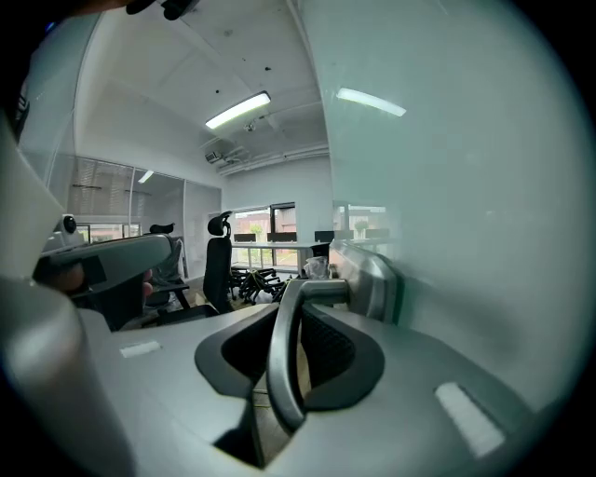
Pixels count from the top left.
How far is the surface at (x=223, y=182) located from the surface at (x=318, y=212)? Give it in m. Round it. Approximately 2.94 m.
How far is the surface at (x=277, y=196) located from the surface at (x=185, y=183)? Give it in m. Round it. Approximately 2.26 m.
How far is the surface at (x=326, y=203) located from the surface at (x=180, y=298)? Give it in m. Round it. Approximately 3.04 m.
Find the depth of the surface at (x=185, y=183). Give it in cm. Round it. Approximately 267 cm.
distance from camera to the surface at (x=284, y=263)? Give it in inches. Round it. Approximately 147 in.
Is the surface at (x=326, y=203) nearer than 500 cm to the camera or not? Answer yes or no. Yes.
